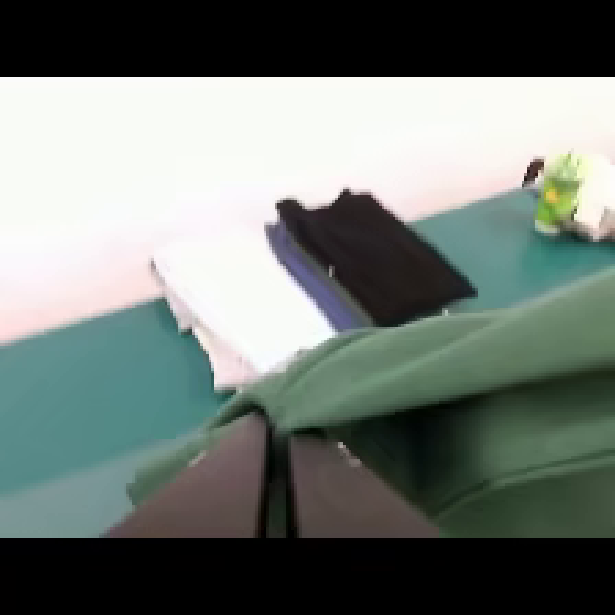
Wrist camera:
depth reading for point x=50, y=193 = 0.71 m.
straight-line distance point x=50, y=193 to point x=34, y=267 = 0.09 m.
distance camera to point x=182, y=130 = 0.74 m.
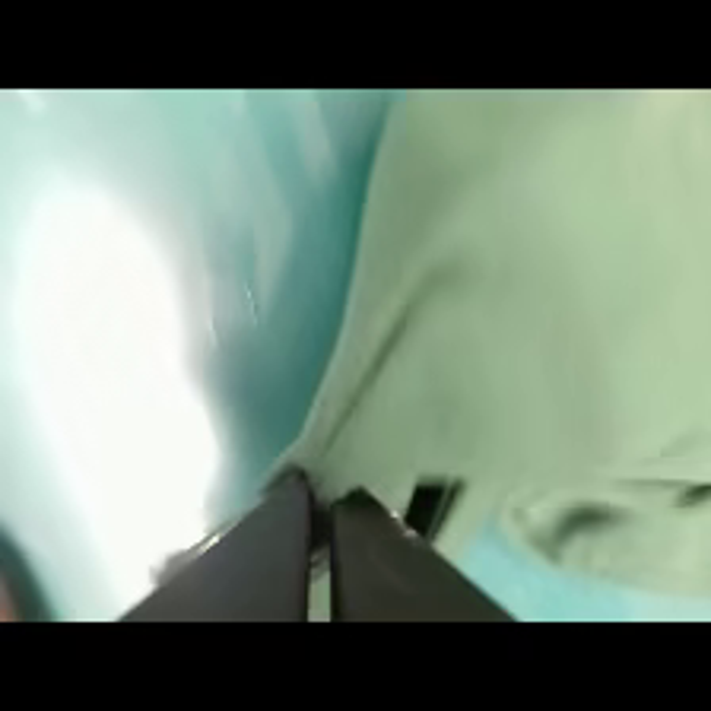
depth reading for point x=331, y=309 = 0.34 m.
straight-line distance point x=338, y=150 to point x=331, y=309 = 0.07 m.
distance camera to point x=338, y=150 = 0.33 m.
